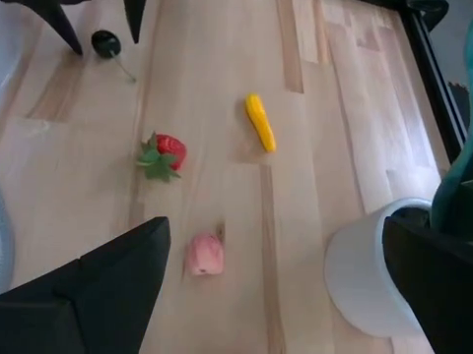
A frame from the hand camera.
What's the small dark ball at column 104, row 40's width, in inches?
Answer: Close to 0.9 in.
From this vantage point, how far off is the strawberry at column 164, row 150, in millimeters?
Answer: Its depth is about 247 mm.
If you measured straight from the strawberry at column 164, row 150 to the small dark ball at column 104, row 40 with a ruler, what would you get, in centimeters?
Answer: They're about 12.9 cm apart.
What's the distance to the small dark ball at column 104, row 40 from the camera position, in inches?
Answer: I'd estimate 11.3 in.
